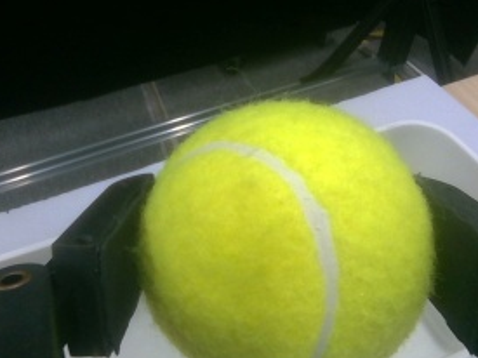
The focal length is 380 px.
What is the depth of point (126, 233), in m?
0.08
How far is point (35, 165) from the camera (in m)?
1.14
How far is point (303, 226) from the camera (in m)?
0.07
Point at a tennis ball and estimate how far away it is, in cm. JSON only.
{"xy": [287, 247], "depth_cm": 6.7}
